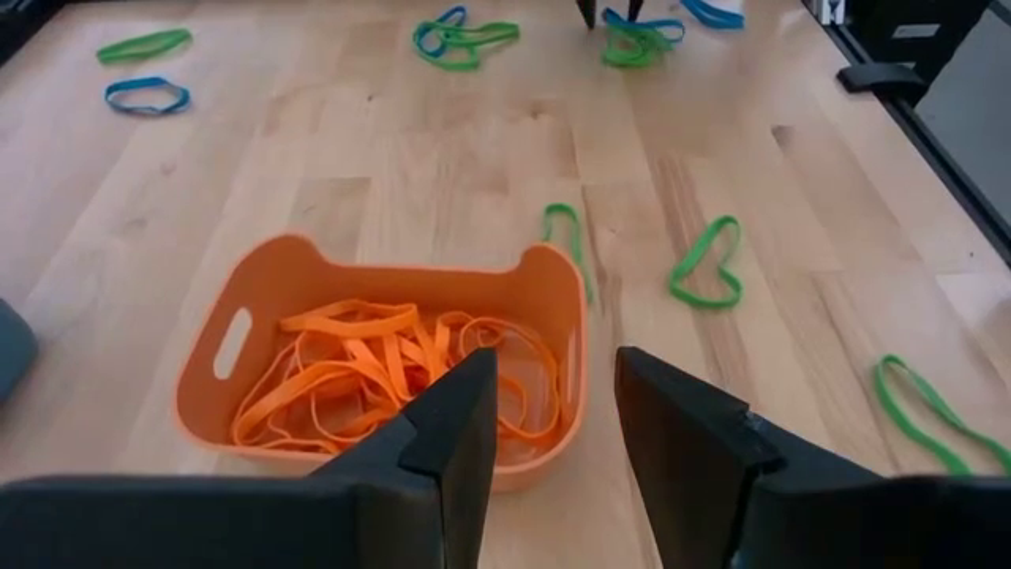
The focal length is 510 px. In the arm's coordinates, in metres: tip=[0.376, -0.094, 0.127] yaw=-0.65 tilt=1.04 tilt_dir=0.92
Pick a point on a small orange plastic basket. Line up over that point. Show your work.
Small orange plastic basket: pixel (544, 308)
Going straight down, the gripper lands at: (538, 538)
Offset right in the image ≈ 0.005 m
Offset up in the image ≈ 0.093 m
Image right, in the arm's axes = (cos(yaw), sin(yaw)) = (cos(-0.65), sin(-0.65)) = (0.796, -0.605)
Image up, in the arm's axes = (-sin(yaw), cos(yaw)) = (0.605, 0.796)
Move = offset right × image right + offset up × image up = 0.005 × (0.796, -0.605) + 0.093 × (0.605, 0.796) = (0.060, 0.071) m
New position = tip + move = (0.376, -0.094) + (0.060, 0.071) = (0.436, -0.023) m
Length of the move = √(0.060² + 0.071²) = 0.093 m
Lined up before moving (within 0.02 m)? 0.093 ≥ 0.02, so no
